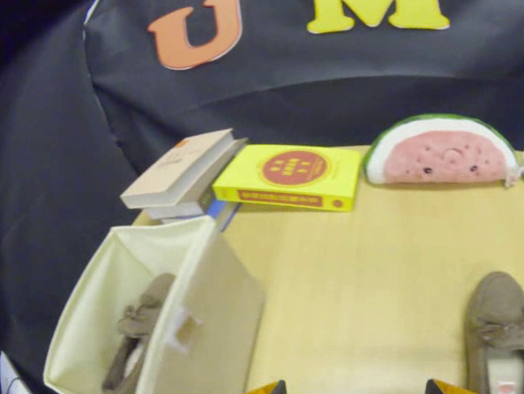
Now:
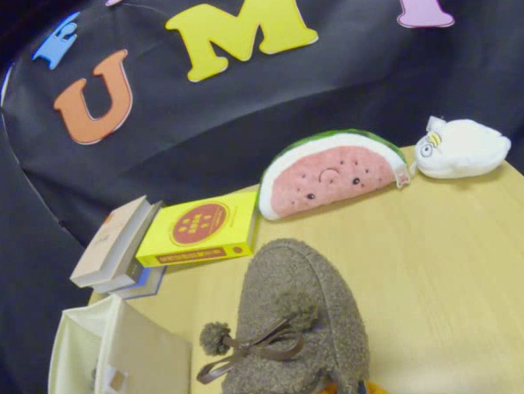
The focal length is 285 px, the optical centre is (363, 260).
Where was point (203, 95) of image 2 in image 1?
[317, 48]
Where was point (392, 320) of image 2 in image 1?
hidden
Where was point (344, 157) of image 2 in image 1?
[470, 143]
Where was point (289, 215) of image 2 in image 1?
[397, 183]
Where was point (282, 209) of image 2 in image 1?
[393, 175]
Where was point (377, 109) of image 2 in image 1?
[485, 107]
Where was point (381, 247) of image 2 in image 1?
[490, 236]
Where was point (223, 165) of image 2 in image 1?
[318, 120]
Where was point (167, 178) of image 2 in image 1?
[252, 119]
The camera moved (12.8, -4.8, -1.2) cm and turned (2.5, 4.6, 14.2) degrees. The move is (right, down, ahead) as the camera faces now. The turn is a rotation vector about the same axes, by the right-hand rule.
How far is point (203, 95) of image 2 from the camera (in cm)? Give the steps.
Same point in image 1: (317, 48)
Lens distortion: too large to triangulate
Depth ~ 54.9 cm
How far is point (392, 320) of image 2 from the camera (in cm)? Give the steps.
Same point in image 1: hidden, so can't triangulate
Depth ~ 36.4 cm
